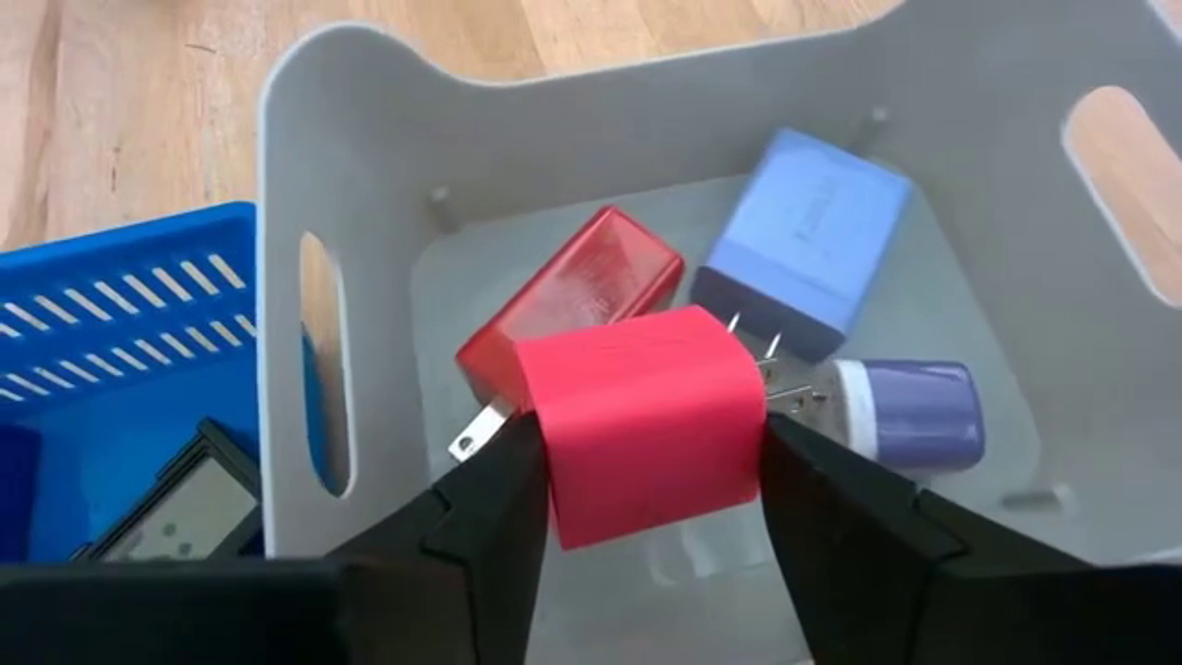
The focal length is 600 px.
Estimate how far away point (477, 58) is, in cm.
23.7
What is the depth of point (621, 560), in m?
0.165
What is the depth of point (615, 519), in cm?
10.2
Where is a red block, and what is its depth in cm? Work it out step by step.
Position in the image: (647, 385)
Endpoints: (629, 319), (674, 519)
Apparent size = √((674 - 629)² + (519 - 319)²) = 205 px
Actual size ≈ 3.7 cm
Distance from the camera = focal length · actual size / apparent size = 600 · 3.7 / 205 = 10.8 cm
